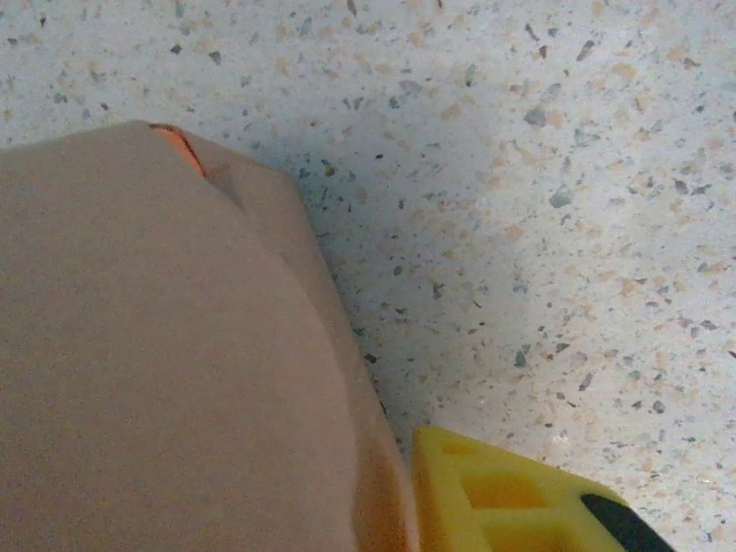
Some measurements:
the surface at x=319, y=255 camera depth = 9.4 cm
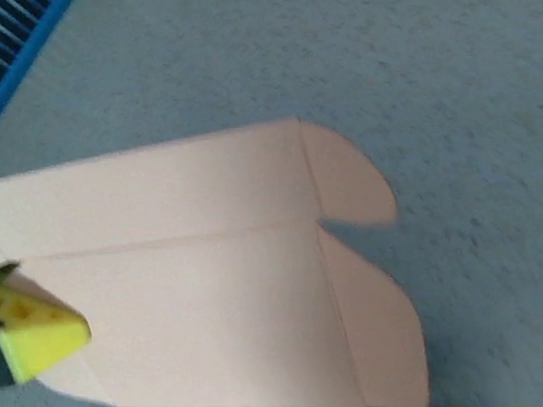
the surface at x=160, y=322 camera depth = 23.3 cm
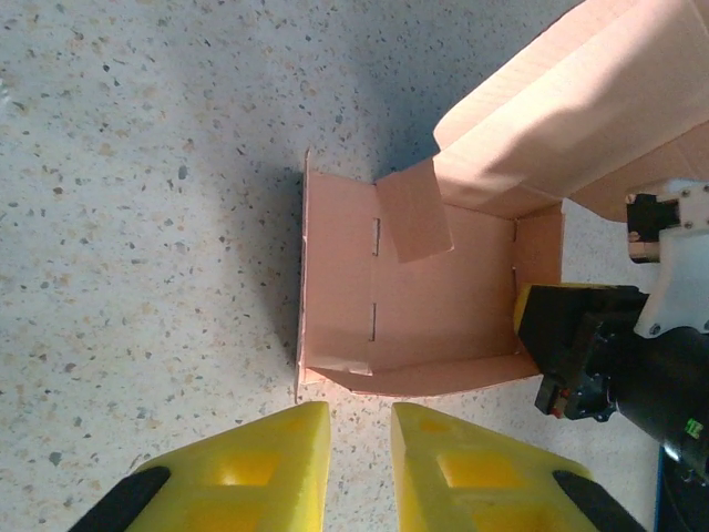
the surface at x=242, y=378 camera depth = 18.0 cm
